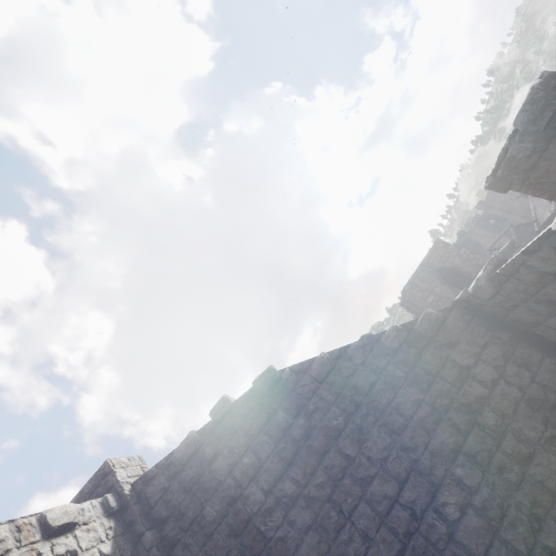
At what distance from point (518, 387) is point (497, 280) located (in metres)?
2.32

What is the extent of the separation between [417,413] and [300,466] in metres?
2.78

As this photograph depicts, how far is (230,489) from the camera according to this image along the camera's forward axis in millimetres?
6176

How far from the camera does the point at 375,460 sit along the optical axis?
18.8 ft

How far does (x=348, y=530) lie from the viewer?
209 inches

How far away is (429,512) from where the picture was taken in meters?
5.13

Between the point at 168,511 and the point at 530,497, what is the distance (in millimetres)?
7210

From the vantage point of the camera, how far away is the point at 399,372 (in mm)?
6445

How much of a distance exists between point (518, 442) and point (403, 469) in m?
2.21

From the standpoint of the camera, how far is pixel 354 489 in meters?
5.59

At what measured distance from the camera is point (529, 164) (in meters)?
3.28

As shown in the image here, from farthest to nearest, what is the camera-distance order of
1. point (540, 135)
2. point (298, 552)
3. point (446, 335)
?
point (446, 335)
point (298, 552)
point (540, 135)

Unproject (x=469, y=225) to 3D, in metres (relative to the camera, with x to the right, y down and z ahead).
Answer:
(49.83, -13.67, 72.31)

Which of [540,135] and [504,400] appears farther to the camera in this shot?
[504,400]

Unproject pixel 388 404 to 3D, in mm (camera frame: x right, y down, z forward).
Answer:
(2459, 2806, 6172)

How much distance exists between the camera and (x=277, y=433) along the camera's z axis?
6.46 m

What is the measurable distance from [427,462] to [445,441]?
55cm

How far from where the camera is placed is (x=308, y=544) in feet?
17.6

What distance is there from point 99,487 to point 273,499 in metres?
4.32

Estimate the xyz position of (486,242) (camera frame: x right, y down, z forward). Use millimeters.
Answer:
(47348, -7973, 63000)

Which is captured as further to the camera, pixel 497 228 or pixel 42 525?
pixel 497 228

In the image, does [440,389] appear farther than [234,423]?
No

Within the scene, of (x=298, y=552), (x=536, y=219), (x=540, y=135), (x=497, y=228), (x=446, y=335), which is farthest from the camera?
(x=497, y=228)
